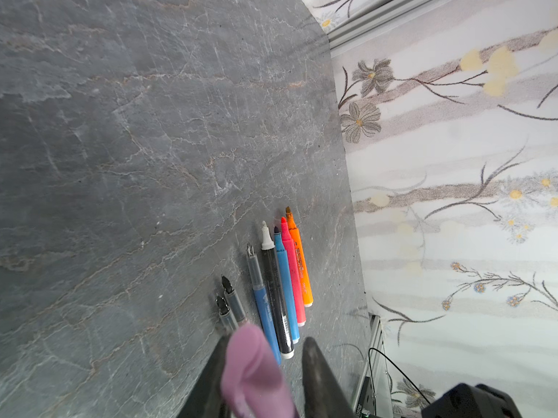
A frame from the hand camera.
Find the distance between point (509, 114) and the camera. Around 0.524 meters.
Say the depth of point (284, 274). I'd estimate 0.256 meters.
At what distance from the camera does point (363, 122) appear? Approximately 0.656 meters.
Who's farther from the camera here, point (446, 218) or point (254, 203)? Point (446, 218) lies farther out.
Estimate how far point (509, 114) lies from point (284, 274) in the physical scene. 0.591 meters
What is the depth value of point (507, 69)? Around 0.516 meters.
